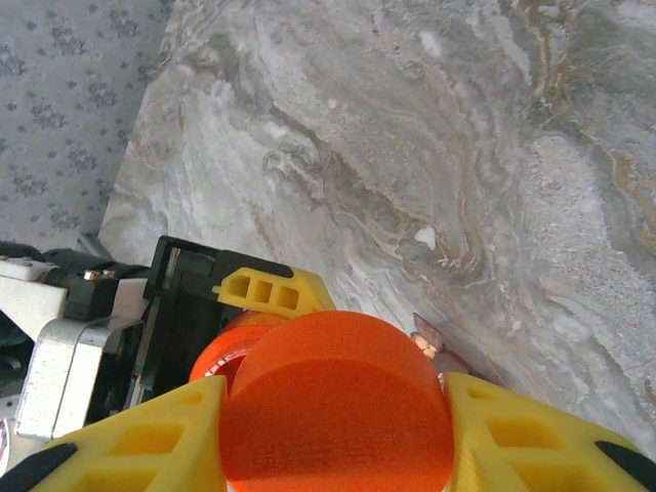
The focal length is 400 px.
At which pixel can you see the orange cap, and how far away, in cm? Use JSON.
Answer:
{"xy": [339, 411], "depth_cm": 8.1}

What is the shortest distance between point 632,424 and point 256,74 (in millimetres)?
502

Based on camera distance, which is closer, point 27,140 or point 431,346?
point 431,346

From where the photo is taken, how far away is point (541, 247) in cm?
31.2

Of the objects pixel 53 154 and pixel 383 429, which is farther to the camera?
pixel 53 154

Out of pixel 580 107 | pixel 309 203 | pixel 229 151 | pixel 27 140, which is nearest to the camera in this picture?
pixel 580 107

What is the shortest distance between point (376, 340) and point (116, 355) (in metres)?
0.12

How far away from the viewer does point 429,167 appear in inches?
14.41

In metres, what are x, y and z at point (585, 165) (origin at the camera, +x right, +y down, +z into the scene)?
(0.192, -0.061, 0.298)

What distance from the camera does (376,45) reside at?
40.1 cm

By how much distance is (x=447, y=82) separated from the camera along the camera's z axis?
360 millimetres

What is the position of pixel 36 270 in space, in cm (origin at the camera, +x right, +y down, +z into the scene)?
(-11.0, 0.9, 14.9)

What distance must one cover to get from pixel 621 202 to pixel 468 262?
11.7 centimetres

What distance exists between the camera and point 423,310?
36.4 centimetres

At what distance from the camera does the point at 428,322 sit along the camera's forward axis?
1.184 ft

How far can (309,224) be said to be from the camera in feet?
1.45

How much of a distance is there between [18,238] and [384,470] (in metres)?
0.79

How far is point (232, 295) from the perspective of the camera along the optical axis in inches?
7.67
